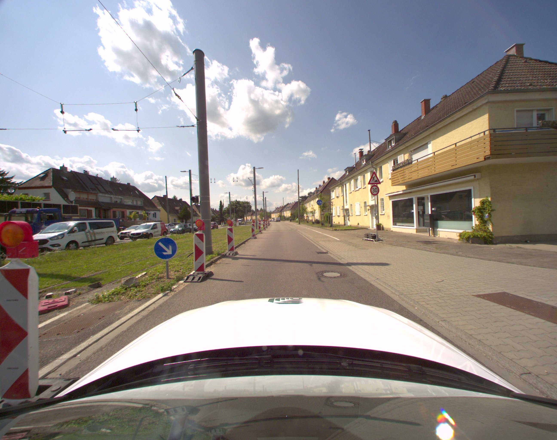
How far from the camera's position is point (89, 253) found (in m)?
11.6

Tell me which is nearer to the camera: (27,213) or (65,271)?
(65,271)

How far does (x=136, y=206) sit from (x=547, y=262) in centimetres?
5647

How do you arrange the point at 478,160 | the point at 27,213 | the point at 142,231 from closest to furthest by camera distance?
the point at 478,160 → the point at 27,213 → the point at 142,231

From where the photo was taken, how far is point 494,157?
26.5ft

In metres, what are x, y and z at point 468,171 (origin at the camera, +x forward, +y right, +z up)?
(10.11, 9.03, 2.26)

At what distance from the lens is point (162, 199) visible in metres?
63.2

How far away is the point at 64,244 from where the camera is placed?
41.2 feet

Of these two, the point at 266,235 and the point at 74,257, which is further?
the point at 266,235

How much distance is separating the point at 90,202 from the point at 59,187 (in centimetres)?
426

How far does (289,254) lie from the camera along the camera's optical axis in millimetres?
8955

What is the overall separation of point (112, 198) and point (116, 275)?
42907mm

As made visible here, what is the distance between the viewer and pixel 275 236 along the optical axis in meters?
17.6

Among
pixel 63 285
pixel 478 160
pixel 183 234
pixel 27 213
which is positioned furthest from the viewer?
pixel 183 234

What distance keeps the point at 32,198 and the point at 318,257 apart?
36.2 meters

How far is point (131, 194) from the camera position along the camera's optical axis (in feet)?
157

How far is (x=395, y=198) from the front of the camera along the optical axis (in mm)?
16523

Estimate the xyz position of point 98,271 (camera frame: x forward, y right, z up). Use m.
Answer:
(7.30, -6.43, -1.83)

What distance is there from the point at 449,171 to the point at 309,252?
8428 millimetres

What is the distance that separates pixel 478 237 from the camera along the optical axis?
9.12 metres

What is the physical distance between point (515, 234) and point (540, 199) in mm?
1919

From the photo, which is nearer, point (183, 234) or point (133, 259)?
point (133, 259)

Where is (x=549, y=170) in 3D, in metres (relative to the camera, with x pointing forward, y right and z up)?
(9.18, 11.76, 2.10)
